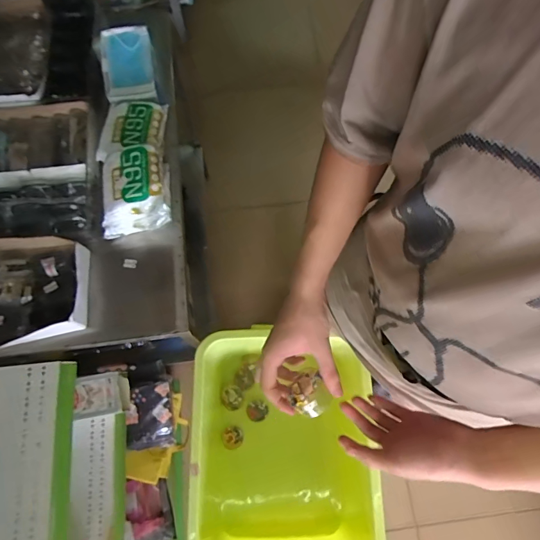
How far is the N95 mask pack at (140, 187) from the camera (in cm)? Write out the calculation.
Opposite edges: (135, 145), (135, 233)
True size ≈ 16.6 cm
Size in pixels = 233 - 145 = 88 px
Focal length ≈ 400 px
Distance from the camera = focal length * true size / size in pixels = 400 * 16.6 / 88 = 75.5 cm
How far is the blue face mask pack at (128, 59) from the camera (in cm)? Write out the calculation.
Opposite edges: (123, 26), (130, 99)
True size ≈ 16.0 cm
Size in pixels = sqrt((130 - 123)^2 + (99 - 26)^2) = 73 px
Distance from the camera = focal length * true size / size in pixels = 400 * 16.0 / 73 = 87.7 cm
